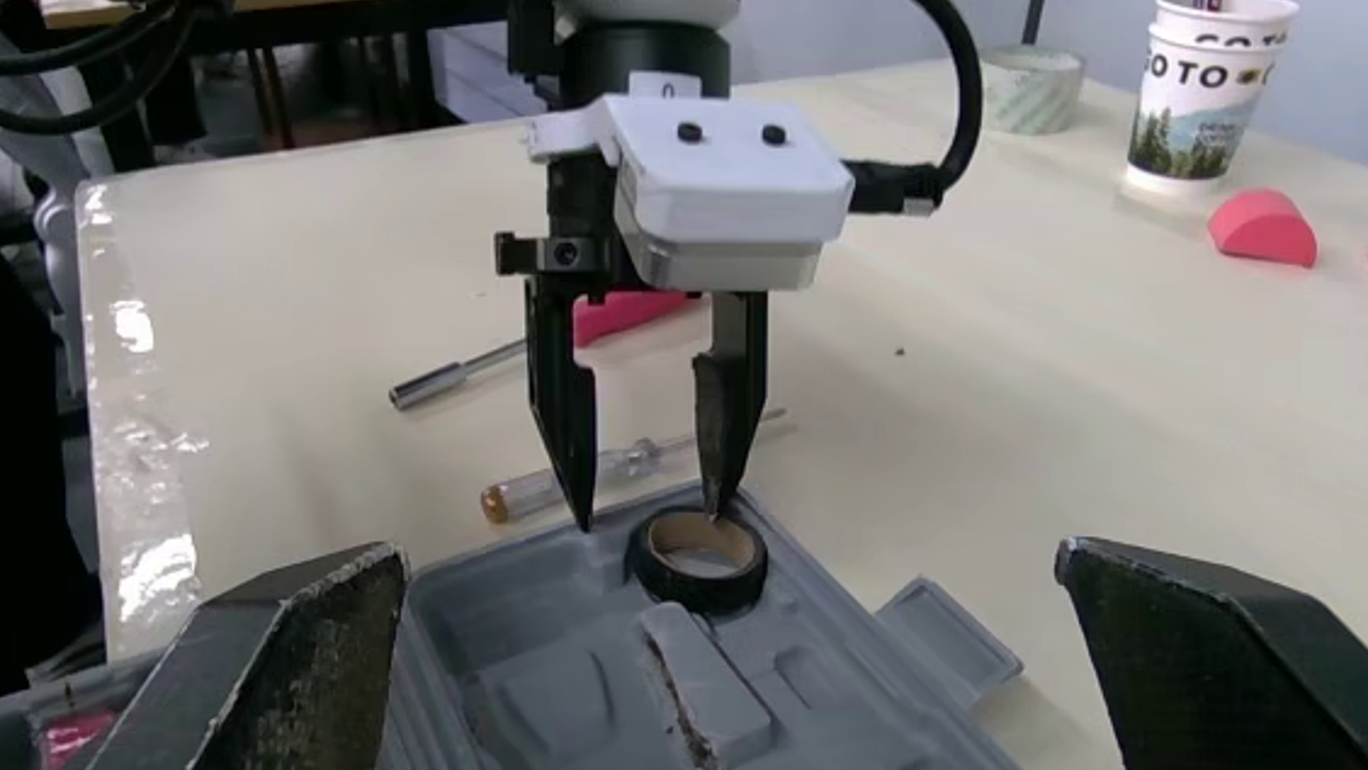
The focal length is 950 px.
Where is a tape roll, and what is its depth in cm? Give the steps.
Position in the image: (671, 533)
Endpoints: (629, 544), (763, 578)
Size in the image = √((763 − 629)² + (578 − 544)²) = 138 px
Actual size ≈ 4.0 cm
Depth = focal length × actual size / size in the image = 950 × 4.0 / 138 = 27.5 cm
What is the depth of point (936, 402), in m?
0.38
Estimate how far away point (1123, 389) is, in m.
0.40
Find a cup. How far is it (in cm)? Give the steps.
Position in the image: (1201, 91)
Endpoints: (1186, 195), (1213, 45)
Size in the image = √((1213 − 1186)² + (195 − 45)²) = 152 px
Actual size ≈ 8.4 cm
Depth = focal length × actual size / size in the image = 950 × 8.4 / 152 = 52.5 cm
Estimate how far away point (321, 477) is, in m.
0.35
